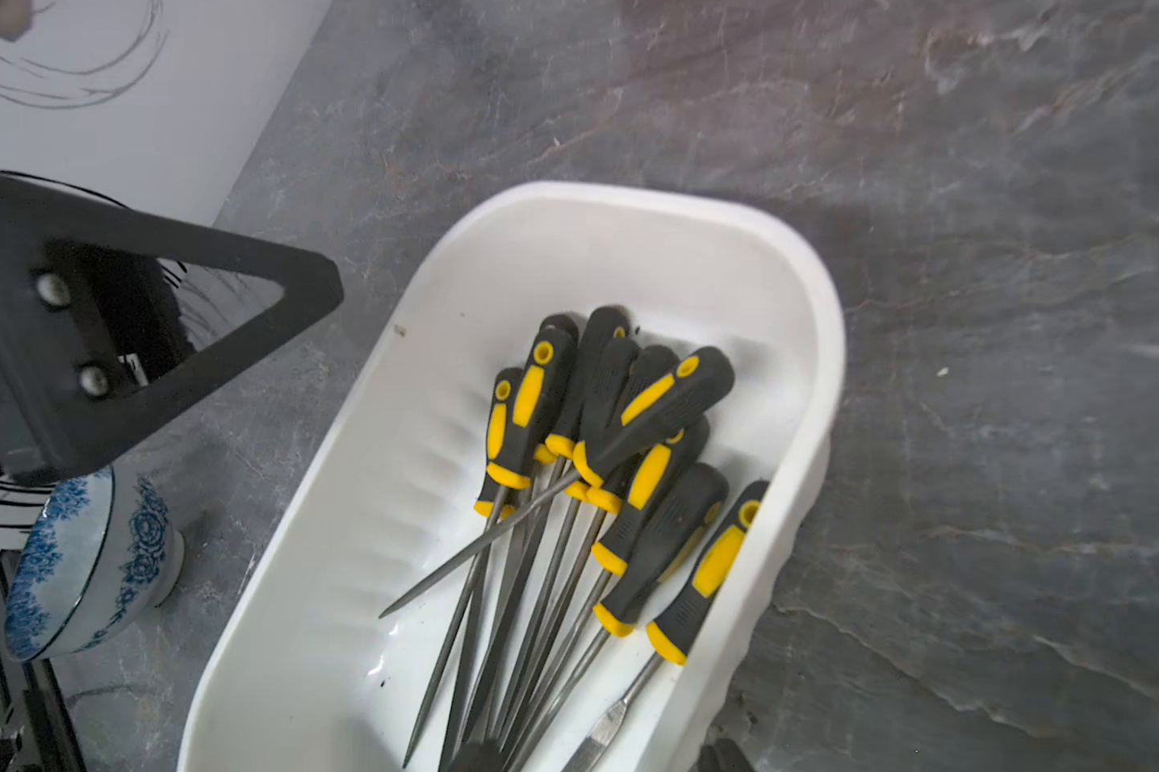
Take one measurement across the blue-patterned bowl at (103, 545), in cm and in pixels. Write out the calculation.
Physical size ≈ 12.1 cm
Edges: (7, 615), (164, 503)
Size in the image = √((164 − 7)² + (615 − 503)²) = 193 px
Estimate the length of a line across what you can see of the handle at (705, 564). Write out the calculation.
Physical size ≈ 5.5 cm
Edges: (661, 655), (741, 491)
Size in the image = √((741 − 661)² + (655 − 491)²) = 182 px
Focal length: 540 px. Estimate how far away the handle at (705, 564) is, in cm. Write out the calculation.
Depth = focal length × physical size ÷ size in the image = 540 × 5.5 ÷ 182 = 16.3 cm
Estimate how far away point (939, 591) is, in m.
0.152
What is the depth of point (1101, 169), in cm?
16.4
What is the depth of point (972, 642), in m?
0.145
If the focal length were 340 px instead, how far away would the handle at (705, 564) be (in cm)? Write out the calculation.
Depth = focal length × physical size ÷ size in the image = 340 × 5.5 ÷ 182 = 10.3 cm
